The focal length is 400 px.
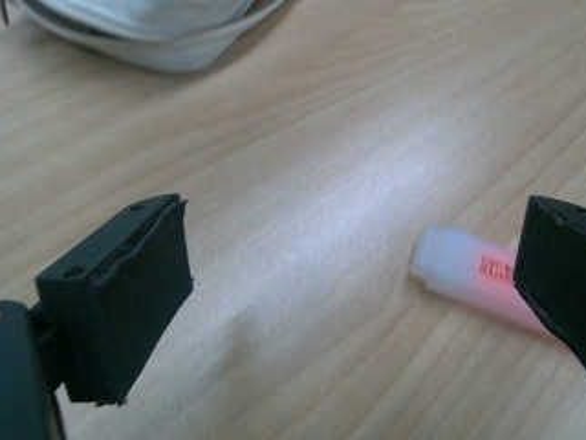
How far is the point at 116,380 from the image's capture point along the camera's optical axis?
73 mm

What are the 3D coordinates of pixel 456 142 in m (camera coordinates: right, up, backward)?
(0.075, 0.036, -0.177)

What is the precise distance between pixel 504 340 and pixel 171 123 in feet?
0.53

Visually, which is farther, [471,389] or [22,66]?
[22,66]

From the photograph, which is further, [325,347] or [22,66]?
[22,66]

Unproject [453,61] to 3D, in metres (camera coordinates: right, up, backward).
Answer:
(0.083, 0.082, -0.197)

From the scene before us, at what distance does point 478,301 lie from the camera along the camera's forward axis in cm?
13.7

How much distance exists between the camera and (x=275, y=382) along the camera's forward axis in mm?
136

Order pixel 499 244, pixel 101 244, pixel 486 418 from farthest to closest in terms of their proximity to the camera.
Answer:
pixel 499 244 → pixel 486 418 → pixel 101 244

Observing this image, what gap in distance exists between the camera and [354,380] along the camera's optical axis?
13.5cm

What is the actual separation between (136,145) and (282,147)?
0.204ft

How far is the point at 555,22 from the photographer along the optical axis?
21.0cm

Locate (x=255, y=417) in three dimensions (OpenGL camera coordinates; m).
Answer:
(-0.012, -0.065, -0.131)

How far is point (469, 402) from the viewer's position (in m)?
0.13

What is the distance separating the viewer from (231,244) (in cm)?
15.7

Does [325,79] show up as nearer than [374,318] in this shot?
No

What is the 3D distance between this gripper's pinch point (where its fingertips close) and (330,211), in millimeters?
52

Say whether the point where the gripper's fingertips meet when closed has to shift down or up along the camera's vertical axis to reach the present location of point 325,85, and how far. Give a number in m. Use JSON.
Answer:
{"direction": "up", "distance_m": 0.067}

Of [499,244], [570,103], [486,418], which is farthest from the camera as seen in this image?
[570,103]

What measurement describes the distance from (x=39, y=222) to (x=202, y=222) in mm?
62

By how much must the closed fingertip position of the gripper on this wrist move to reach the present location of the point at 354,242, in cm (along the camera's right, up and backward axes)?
(0.5, -0.7, -4.6)

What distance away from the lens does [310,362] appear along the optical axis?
13.8 centimetres

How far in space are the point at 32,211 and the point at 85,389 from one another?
11.7 cm

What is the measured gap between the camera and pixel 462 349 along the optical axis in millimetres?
139

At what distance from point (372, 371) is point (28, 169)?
158mm

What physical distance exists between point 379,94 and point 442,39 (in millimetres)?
54

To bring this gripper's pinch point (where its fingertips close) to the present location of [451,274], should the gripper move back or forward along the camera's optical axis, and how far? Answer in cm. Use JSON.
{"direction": "forward", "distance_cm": 2.7}
